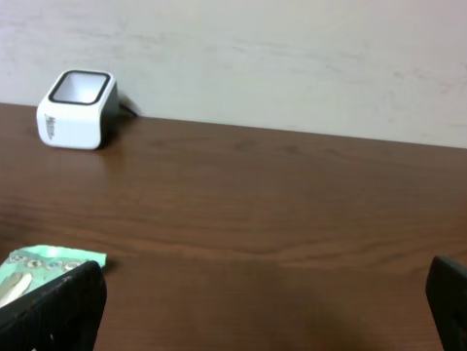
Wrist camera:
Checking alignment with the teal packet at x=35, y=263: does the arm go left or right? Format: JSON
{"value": "left"}

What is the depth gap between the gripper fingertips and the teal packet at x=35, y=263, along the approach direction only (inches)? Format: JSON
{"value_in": 5.3}

